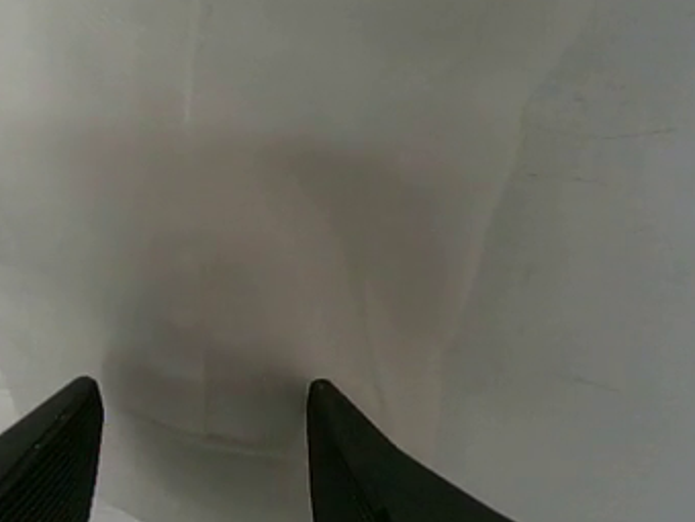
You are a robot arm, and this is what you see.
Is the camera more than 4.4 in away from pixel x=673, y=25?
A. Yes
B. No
A. Yes
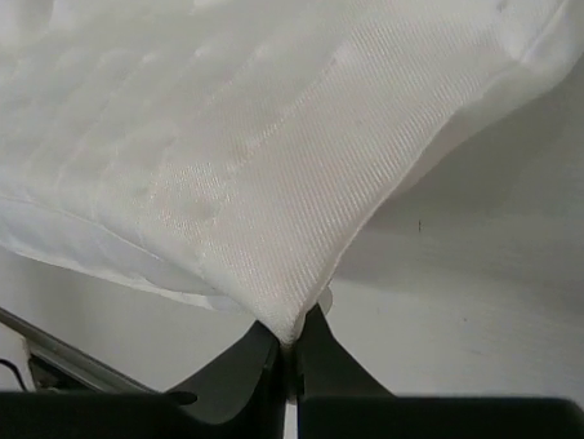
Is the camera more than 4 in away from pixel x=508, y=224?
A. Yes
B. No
A. Yes
